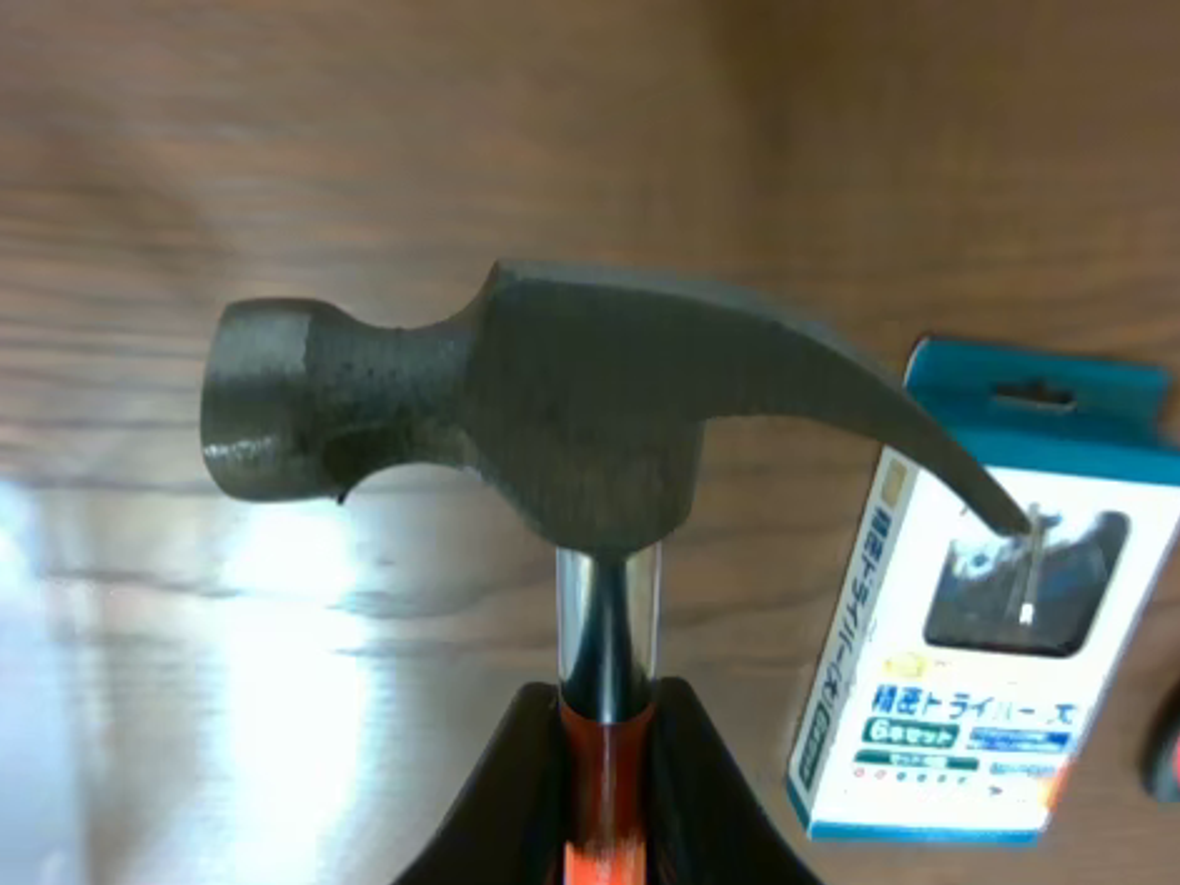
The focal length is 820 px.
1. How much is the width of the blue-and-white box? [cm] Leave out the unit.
7.8
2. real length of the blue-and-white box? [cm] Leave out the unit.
14.5
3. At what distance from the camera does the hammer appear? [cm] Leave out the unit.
7.1
